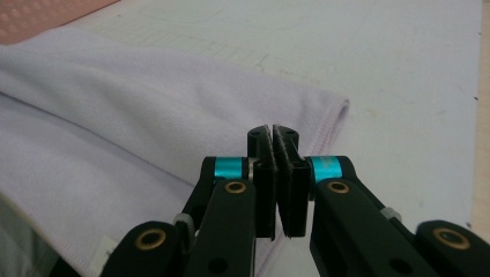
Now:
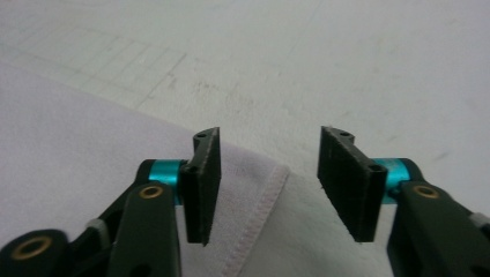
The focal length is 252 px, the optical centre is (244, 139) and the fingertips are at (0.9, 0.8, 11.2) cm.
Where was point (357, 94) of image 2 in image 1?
[387, 80]
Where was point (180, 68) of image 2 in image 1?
[265, 62]
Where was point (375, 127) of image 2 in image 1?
[399, 97]
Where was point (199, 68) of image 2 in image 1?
[279, 63]
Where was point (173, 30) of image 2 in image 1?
[255, 40]
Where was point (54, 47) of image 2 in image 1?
[167, 46]
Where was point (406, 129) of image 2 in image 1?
[419, 99]
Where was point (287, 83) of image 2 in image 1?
[340, 73]
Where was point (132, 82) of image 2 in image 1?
[231, 68]
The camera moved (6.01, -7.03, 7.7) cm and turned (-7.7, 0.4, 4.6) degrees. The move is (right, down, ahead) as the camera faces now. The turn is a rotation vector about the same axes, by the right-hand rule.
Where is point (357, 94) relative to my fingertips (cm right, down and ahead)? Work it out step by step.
Same point in image 1: (387, 80)
Lens distortion: small
Without the rotation = (387, 80) rotated by (7.7, -0.4, -4.6) degrees = (384, 31)
Shift in y = 31 - 94 = -63 px
Pixels from centre = 31 - 139 = -108 px
Depth = (focal length · move down - pixels from centre · move ahead) / shift = (252 · (-7.03) - (-108) · 7.7) / (-63) = (-1771.56 - (-831.6)) / (-63) = -939.96 / (-63) = 14.9 cm
Right of the camera = (x - centre x) · depth / focal length = (357 - 244) · 14.9 / 252 = 6.7 cm
Down from the camera = (y - centre y) · depth / focal length = (94 - 139) · 14.9 / 252 = -2.7 cm
From the fingertips = (right, down, depth) - fingertips = (6.7, -2.7, 14.9) - (0.9, 0.8, 11.2) = (5.8, -3.5, 3.7) cm
Between the fingers? no
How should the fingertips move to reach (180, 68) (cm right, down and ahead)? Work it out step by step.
Same point in image 1: (265, 62)
Lens distortion: small
Without the rotation = (265, 62) rotated by (7.7, -0.4, -4.6) degrees = (256, 22)
Shift in x = 256 - 180 = 76 px
Pixels from centre = 256 - 244 = 12 px
Depth = (focal length · move right - pixels from centre · move ahead) / shift = (252 · 6.01 - 12 · 7.7) / 76 = (1514.52 - 92.4) / 76 = 1422.12 / 76 = 18.7 cm
Right of the camera = (x - centre x) · depth / focal length = (180 - 244) · 18.7 / 252 = -4.7 cm
Down from the camera = (y - centre y) · depth / focal length = (68 - 139) · 18.7 / 252 = -5.3 cm
From the fingertips = (right, down, depth) - fingertips = (-4.7, -5.3, 18.7) - (0.9, 0.8, 11.2) = (-5.6, -6.1, 7.5) cm
Between the fingers? no
